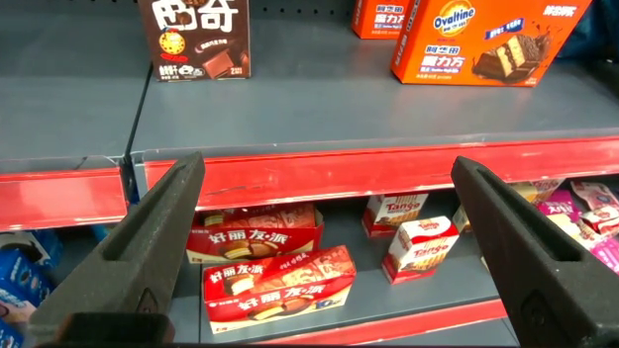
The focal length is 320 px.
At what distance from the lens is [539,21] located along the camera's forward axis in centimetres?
32.0

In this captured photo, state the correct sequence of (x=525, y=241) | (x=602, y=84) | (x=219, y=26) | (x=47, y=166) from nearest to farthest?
(x=525, y=241)
(x=47, y=166)
(x=219, y=26)
(x=602, y=84)

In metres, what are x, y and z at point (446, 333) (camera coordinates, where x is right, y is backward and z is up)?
(0.271, -0.637, -0.317)

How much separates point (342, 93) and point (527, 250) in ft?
0.855

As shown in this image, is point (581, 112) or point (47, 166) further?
point (581, 112)

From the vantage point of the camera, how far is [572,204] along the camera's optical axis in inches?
30.51

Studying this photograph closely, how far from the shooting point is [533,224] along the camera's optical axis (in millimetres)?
89

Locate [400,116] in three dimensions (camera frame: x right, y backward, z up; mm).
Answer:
(84, -298, 54)

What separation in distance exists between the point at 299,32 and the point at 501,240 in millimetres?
407

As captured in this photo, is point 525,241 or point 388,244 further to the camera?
point 388,244

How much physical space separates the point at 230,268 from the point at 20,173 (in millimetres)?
307

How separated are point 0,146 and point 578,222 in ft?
2.702

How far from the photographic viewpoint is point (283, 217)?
0.566 m

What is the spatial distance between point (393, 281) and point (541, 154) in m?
0.372

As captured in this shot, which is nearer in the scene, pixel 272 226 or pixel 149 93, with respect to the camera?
pixel 149 93

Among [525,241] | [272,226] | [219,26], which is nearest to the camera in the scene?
[525,241]

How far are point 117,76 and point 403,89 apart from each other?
0.285m

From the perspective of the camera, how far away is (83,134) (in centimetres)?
24.6

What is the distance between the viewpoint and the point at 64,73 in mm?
306

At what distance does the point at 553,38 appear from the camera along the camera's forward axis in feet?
1.096

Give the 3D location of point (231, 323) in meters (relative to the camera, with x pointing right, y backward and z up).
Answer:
(-0.122, -0.503, -0.234)

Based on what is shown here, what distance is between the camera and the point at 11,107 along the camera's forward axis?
262 mm

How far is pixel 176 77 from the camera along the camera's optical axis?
31.1 cm
